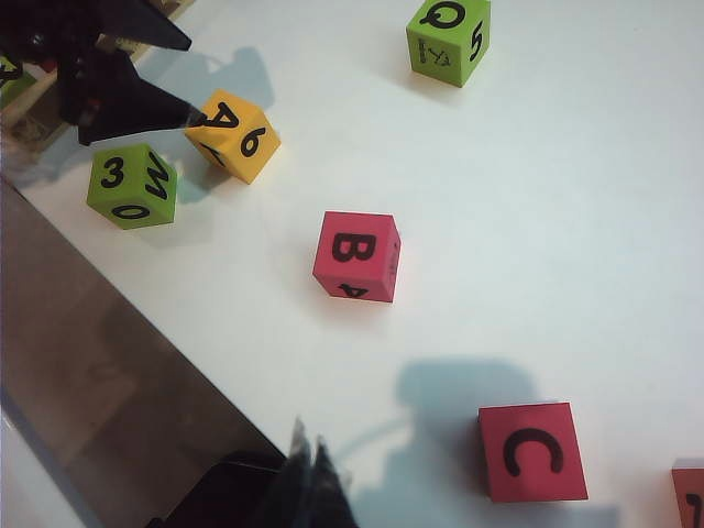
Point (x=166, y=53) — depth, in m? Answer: around 0.537 m
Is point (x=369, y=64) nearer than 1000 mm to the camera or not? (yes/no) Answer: yes
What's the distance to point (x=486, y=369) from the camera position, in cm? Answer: around 35.1 cm
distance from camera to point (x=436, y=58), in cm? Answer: around 42.8 cm
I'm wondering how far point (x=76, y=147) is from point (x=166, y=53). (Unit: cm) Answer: around 13.7 cm
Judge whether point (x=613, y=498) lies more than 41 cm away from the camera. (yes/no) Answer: no
